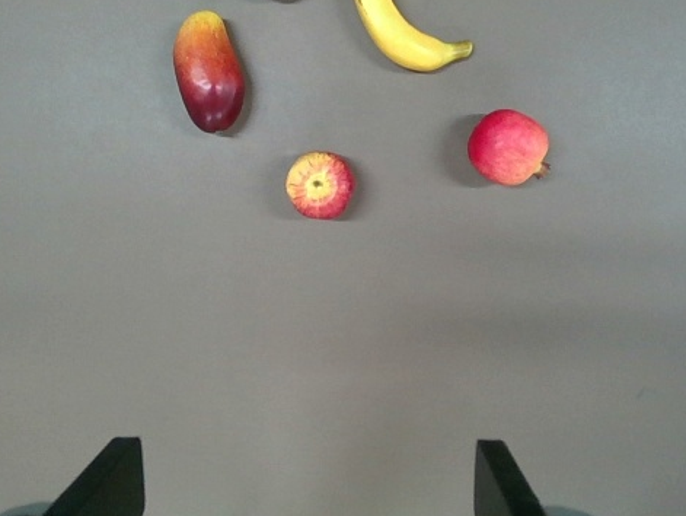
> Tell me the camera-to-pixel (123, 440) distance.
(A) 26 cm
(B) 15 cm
B
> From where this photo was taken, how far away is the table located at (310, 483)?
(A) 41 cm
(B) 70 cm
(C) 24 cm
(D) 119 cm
B
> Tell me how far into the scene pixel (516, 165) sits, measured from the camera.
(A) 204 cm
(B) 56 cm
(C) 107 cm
B
